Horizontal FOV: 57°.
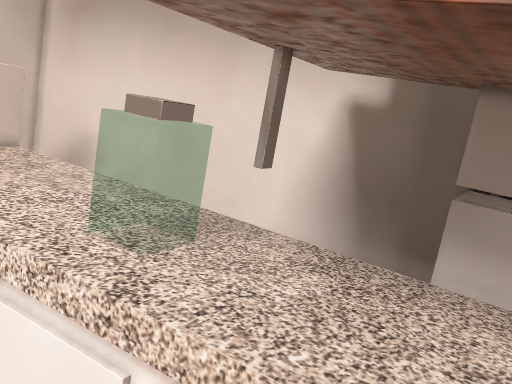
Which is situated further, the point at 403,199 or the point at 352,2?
the point at 403,199

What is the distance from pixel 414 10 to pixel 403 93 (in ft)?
2.77

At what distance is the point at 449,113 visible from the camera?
46.44 inches

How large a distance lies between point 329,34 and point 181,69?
1.05 metres

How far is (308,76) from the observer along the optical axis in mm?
1369

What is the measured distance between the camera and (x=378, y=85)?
1.27 m

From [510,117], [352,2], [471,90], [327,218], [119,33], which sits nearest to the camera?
[352,2]

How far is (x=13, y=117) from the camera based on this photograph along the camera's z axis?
1415 millimetres

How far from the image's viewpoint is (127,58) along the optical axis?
1.74 meters

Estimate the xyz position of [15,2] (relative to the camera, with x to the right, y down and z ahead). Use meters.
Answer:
(-0.947, -0.746, 1.848)

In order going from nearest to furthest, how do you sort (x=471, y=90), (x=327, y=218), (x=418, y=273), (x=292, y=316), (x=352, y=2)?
(x=352, y=2) → (x=292, y=316) → (x=471, y=90) → (x=418, y=273) → (x=327, y=218)

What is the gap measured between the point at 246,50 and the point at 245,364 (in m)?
1.17

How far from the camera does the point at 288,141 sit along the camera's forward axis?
1.42m

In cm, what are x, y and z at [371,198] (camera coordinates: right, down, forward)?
(32.0, 1.8, 129.9)

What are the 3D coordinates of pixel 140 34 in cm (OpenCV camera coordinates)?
(-41.7, -56.9, 169.4)

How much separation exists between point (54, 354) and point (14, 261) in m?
0.15

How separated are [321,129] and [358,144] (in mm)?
120

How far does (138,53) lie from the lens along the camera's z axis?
170.6 cm

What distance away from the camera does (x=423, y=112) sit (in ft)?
3.98

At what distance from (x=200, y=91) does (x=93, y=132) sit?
1.803ft

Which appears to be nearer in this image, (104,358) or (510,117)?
(104,358)

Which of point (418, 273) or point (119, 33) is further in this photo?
point (119, 33)

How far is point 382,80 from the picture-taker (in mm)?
1260
